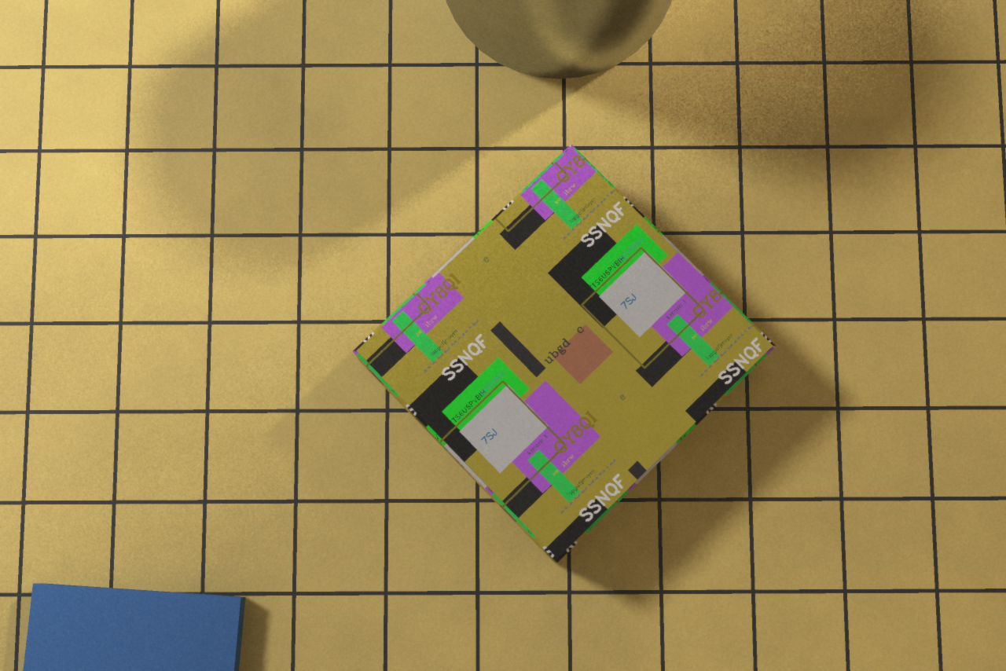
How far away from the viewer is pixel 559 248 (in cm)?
41.9

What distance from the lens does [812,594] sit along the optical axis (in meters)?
0.430

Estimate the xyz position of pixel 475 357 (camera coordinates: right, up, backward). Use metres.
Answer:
(-0.008, -0.006, -0.414)

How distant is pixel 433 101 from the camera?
17.85 inches

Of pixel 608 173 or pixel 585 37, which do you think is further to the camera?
pixel 608 173

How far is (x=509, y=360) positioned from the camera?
41.4 cm

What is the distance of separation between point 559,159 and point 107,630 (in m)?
0.184

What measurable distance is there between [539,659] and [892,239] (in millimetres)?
162

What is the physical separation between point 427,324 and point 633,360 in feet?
0.191

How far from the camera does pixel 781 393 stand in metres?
0.439

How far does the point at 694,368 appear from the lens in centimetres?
41.3

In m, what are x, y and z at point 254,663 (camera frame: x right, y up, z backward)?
(-0.071, -0.094, -0.428)

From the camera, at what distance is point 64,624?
422mm

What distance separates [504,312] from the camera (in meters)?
0.416

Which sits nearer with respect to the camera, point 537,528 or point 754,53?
point 537,528

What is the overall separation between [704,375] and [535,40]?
0.106 metres
